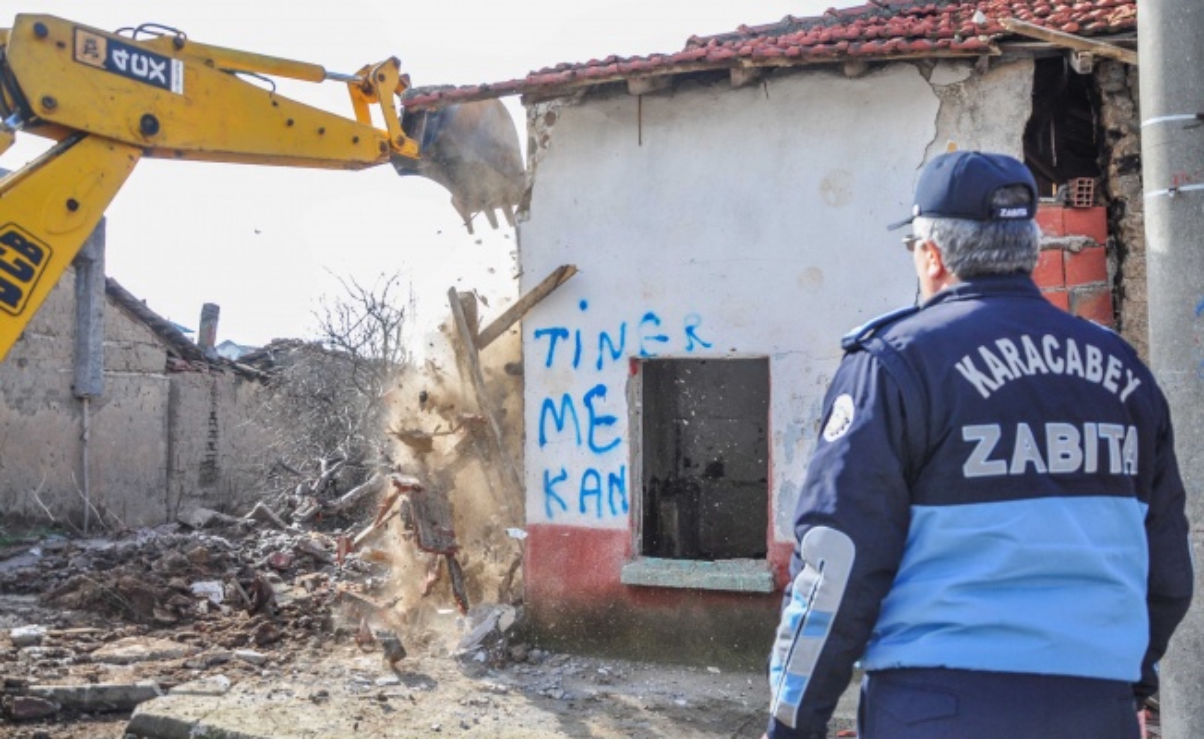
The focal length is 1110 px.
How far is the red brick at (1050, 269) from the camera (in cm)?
728.1
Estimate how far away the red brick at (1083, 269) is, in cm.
719.9
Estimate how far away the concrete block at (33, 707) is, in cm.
686.3
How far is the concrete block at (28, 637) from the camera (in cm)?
882.0
